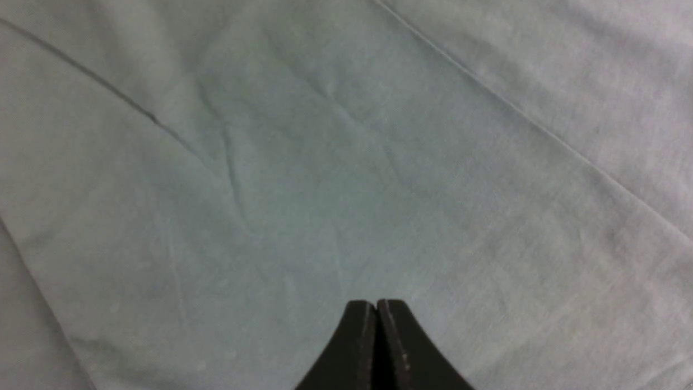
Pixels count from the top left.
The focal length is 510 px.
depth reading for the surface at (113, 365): 20.4 centimeters
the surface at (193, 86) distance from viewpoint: 21.9 centimeters
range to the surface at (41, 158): 21.6 centimeters
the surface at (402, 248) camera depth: 20.9 centimeters
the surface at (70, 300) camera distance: 20.7 centimeters
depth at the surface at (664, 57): 22.0 centimeters
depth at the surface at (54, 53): 22.3 centimeters
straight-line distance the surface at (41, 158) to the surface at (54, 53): 4.6 centimeters
